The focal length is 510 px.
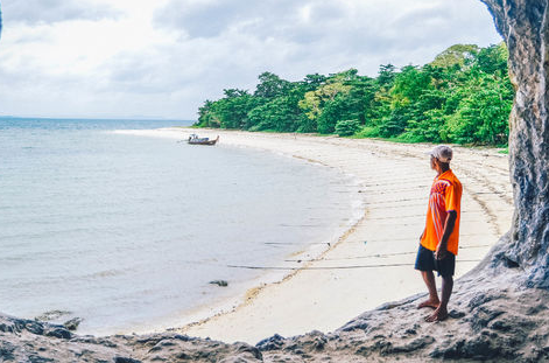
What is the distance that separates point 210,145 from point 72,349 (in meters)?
48.7

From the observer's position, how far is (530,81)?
476 centimetres

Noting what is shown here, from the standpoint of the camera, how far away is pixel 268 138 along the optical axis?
5242 centimetres

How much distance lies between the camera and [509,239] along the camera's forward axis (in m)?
5.13

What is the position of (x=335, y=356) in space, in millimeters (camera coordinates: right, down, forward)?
(494, 1414, 4185)

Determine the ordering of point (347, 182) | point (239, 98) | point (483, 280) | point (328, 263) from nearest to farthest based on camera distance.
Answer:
point (483, 280), point (328, 263), point (347, 182), point (239, 98)

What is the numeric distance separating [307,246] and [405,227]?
2436mm

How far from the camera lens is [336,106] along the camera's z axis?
46.3 m

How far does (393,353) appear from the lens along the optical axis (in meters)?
4.14

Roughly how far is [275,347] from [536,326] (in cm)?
210

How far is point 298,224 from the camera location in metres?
14.6

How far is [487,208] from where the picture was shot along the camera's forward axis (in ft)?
42.9

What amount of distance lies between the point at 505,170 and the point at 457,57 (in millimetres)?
23934

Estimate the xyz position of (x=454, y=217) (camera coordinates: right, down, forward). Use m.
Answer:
(1.52, 0.30, 4.26)

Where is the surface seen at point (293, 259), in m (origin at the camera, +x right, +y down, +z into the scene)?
(0.40, 1.65, 10.90)

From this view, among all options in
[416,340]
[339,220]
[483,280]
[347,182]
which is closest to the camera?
[416,340]

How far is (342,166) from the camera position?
27795 mm

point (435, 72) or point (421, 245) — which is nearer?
point (421, 245)

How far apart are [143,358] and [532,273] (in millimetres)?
3322

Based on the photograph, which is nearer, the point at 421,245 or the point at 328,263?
the point at 421,245

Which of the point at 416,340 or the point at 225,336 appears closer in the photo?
the point at 416,340

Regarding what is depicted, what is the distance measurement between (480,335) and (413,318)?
75cm

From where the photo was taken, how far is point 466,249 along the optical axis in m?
9.58
